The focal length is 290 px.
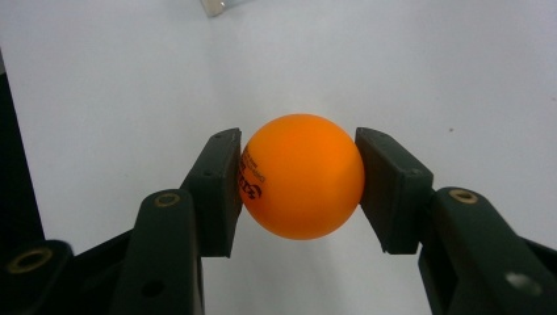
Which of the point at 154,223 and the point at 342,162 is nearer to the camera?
the point at 154,223

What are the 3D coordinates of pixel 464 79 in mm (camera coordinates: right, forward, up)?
(123, 187, 51)

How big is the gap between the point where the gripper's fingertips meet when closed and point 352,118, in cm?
9.4

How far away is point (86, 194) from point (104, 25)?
0.413 ft

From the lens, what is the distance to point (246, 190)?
0.093 meters

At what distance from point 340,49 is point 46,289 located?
0.194 meters

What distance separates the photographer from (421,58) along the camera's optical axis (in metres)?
0.191

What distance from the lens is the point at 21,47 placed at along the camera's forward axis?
0.215m

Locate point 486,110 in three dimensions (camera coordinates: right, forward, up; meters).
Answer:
(0.135, 0.184, 0.030)

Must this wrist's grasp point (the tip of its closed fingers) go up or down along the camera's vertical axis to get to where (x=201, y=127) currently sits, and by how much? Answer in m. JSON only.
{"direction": "up", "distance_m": 0.027}

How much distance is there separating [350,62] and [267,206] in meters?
0.142

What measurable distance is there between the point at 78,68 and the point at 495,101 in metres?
0.292

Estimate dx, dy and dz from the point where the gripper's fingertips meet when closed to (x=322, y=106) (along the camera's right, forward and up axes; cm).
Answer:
(2.1, 8.0, 4.0)

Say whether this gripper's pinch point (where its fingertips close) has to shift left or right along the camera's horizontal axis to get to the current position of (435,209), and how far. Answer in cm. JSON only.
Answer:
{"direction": "right", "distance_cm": 3.1}

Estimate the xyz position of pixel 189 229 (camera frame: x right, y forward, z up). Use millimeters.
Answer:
(-19, 63, -16)

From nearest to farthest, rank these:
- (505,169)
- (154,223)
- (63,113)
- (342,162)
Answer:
(154,223) < (342,162) < (505,169) < (63,113)

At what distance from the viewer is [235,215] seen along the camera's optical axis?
0.300 ft

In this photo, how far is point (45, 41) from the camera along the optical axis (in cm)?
21.4

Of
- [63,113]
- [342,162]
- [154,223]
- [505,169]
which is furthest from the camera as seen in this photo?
[63,113]

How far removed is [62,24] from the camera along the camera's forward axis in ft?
0.704

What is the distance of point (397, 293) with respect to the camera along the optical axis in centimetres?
17.7

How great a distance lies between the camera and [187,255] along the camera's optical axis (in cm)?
5.6

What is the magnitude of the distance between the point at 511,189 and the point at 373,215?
0.144 meters

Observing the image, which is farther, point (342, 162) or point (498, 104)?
point (498, 104)

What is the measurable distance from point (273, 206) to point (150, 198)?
3.5 cm

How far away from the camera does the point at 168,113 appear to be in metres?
0.200

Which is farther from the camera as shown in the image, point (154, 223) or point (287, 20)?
point (287, 20)
